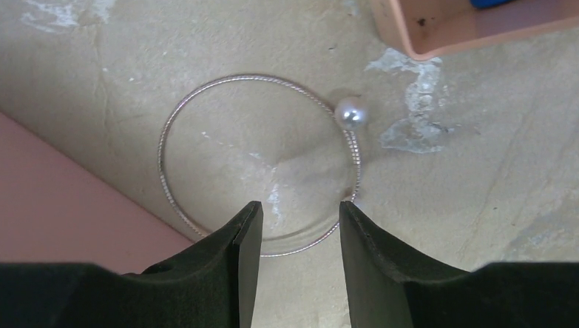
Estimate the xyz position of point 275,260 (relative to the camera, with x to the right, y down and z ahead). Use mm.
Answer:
(-9, 60, 200)

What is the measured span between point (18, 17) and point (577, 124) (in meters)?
0.267

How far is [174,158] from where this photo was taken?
0.570 feet

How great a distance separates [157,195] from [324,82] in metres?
0.112

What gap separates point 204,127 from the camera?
165 mm

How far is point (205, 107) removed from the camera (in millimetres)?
161

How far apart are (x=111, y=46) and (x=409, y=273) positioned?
156 millimetres

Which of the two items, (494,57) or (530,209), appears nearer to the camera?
(494,57)

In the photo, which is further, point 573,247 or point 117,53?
point 573,247

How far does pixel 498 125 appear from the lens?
15.5 centimetres

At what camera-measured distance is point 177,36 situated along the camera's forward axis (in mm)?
147

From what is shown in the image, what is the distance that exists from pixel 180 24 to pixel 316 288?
170 millimetres

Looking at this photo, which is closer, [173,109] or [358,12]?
[358,12]

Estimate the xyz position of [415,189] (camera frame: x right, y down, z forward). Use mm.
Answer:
(69, 14, 174)

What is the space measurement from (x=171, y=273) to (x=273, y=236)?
12.6cm

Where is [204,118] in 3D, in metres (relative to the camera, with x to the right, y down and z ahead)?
(-0.042, -0.022, 0.163)

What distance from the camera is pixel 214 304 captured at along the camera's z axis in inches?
2.74

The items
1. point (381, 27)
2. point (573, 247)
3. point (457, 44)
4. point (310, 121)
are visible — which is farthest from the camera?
point (573, 247)

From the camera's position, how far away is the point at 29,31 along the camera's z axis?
0.493ft

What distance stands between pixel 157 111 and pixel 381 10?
114mm

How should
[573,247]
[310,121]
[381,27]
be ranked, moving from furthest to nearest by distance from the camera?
[573,247] > [310,121] > [381,27]

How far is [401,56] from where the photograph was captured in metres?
0.145

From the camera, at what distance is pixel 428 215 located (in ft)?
0.590
